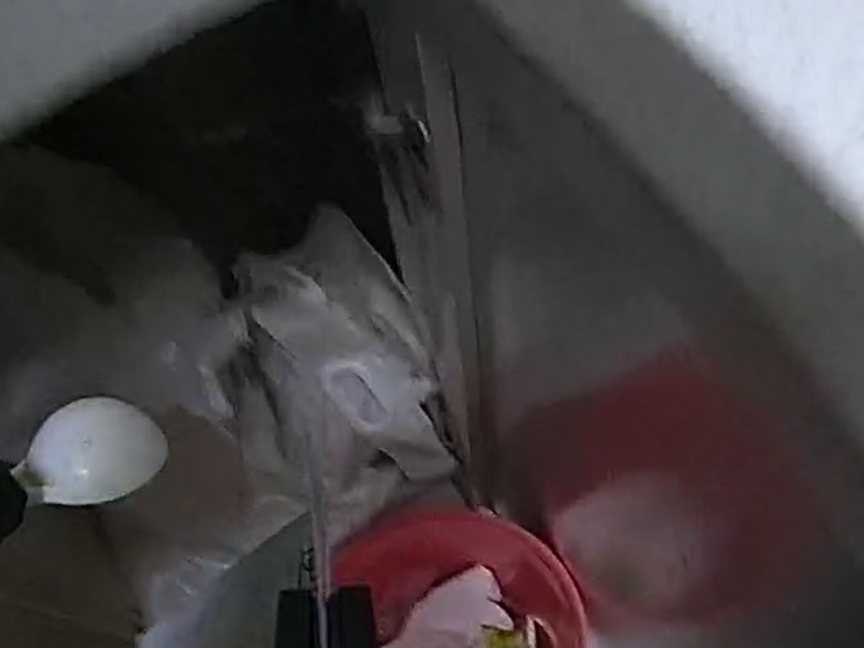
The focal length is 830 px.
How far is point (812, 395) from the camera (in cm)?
14.8
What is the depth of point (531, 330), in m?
0.362
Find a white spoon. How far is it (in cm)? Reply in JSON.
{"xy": [95, 449], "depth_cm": 16.5}
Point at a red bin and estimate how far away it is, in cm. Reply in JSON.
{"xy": [531, 558], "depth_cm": 65.9}
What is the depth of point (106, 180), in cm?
54.8
